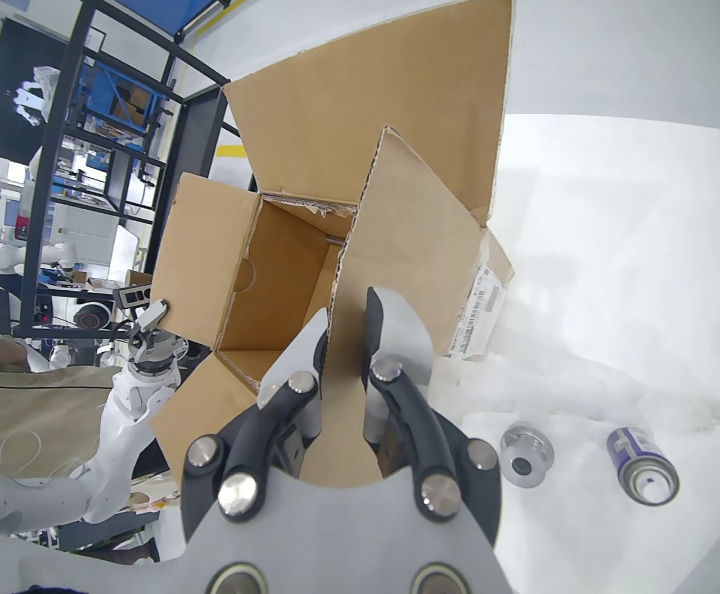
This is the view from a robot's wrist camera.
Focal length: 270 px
Query: will need to grip the small silver cylinder at 525,454, how wide is it
A rough figure will do.
Result: A gripper closing on the small silver cylinder at 525,454 needs an opening of about 7 cm.
Query: how far the can at 642,464 from the small silver cylinder at 525,454
A rough figure will do.
Result: The distance of the can at 642,464 from the small silver cylinder at 525,454 is about 10 cm.
Query: How far does the can at 642,464 lie from the point of view of this shot? A rough figure will do.
Result: The z-distance from the camera to the can at 642,464 is 21 cm.
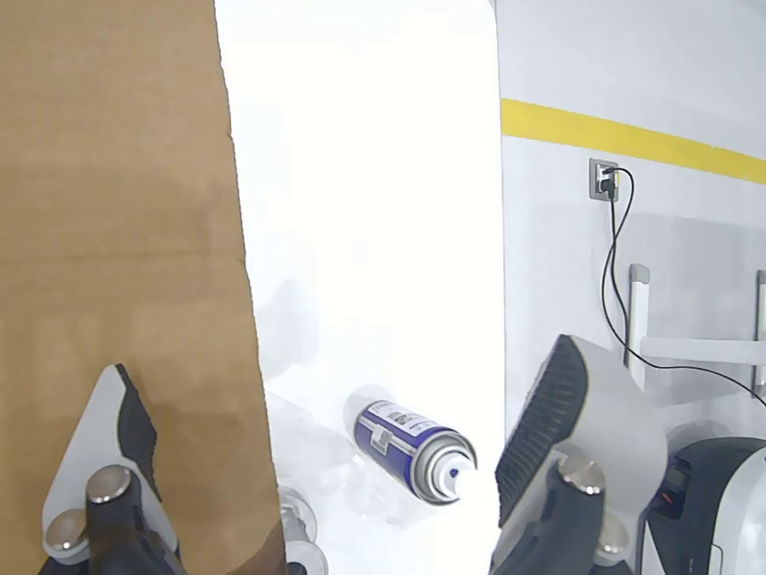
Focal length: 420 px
Query: will need to grip the blue-and-white spray can at 413,448, how wide is it
A rough figure will do.
Result: A gripper closing on the blue-and-white spray can at 413,448 needs an opening of about 4 cm.
Query: how far the blue-and-white spray can at 413,448 from the table at 367,128
A rough figure will do.
Result: The distance of the blue-and-white spray can at 413,448 from the table at 367,128 is about 23 cm.
Query: How far does the table at 367,128 lie from the point of view of this shot? A rough figure will do.
Result: The z-distance from the camera to the table at 367,128 is 30 cm.
